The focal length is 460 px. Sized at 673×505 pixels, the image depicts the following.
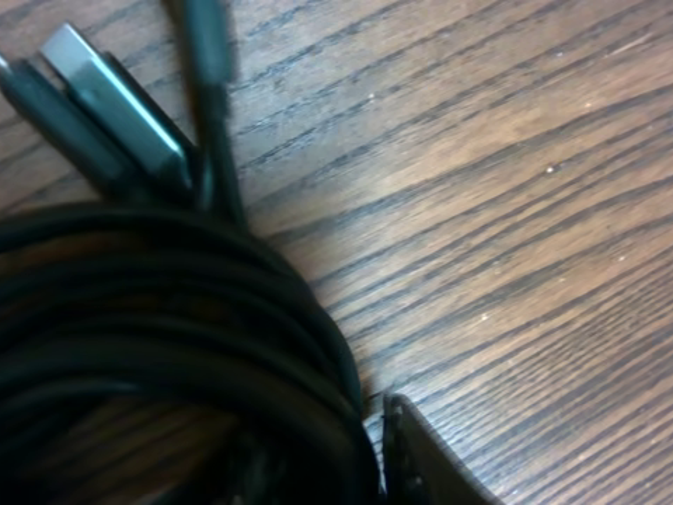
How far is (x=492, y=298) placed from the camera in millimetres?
108

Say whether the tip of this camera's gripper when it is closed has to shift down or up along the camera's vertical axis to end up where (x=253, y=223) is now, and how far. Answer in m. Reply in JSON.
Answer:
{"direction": "up", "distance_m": 0.040}

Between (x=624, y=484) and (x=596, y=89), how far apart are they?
10.5 centimetres

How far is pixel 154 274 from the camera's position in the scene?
8.3 cm

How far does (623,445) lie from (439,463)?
0.09 meters

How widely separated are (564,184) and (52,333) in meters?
0.11

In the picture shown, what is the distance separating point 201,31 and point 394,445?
0.269 feet

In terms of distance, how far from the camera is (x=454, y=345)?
0.11 m

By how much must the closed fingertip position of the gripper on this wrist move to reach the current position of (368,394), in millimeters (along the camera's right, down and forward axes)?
(8, -2, 8)

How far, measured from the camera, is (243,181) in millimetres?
92

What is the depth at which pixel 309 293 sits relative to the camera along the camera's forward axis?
93 mm

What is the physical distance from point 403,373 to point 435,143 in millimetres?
52

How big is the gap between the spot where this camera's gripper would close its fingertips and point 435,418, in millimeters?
27

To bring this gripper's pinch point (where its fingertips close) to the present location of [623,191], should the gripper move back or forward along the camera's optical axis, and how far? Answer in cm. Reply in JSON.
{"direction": "forward", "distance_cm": 1.8}

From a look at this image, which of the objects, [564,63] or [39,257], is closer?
[39,257]

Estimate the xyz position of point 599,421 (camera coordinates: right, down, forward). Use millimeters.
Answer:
(69, 45, 119)

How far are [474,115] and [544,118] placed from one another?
0.060ft

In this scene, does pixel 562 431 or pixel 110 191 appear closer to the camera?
pixel 110 191

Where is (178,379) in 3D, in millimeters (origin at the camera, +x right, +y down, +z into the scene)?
(-26, 21, 76)

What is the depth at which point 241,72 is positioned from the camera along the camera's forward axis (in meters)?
0.09

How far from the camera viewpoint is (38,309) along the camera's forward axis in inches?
3.15

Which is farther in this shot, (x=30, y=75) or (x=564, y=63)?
(x=564, y=63)

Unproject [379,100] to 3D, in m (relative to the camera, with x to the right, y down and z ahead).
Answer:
(0.009, -0.032, 0.097)

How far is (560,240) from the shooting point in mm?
111

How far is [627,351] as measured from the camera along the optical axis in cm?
11.9
